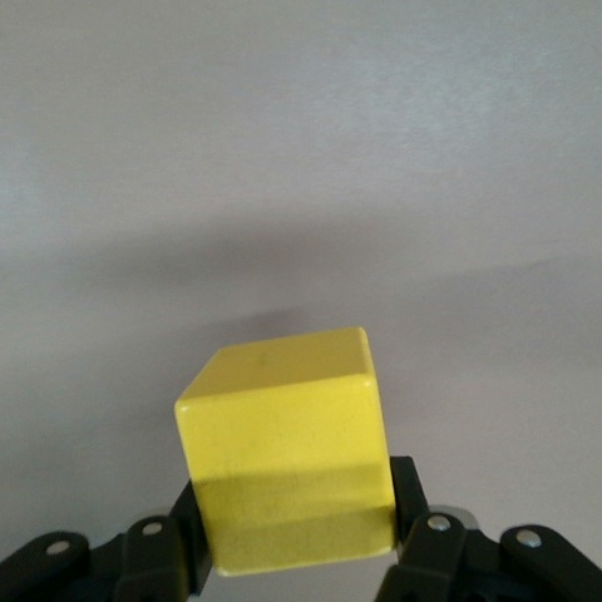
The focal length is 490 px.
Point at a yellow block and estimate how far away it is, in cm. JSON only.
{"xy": [280, 417], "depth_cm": 11.6}
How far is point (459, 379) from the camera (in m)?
0.257
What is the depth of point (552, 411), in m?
0.262
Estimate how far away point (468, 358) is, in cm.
25.4
